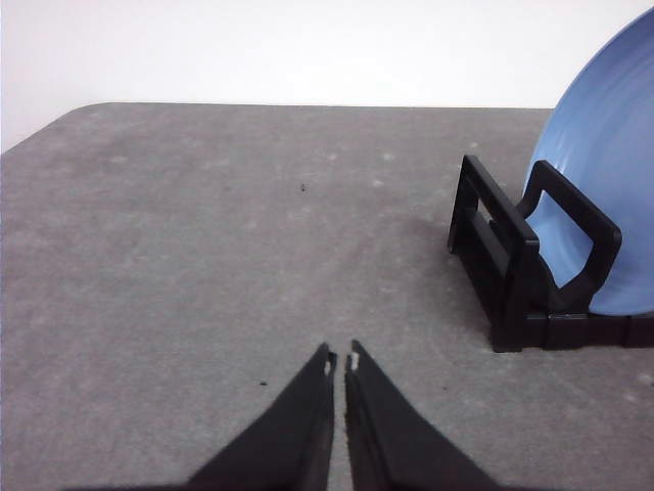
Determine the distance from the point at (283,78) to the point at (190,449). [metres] roughly 0.577 metres
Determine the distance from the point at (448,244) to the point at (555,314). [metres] roughly 0.117 metres
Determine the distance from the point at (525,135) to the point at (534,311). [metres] roughly 0.385 metres
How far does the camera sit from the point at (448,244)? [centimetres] About 37.8 centimetres.
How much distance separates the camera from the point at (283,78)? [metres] About 0.688 metres from the camera.
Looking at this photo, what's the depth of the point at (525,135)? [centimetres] Roughly 59.8 centimetres.
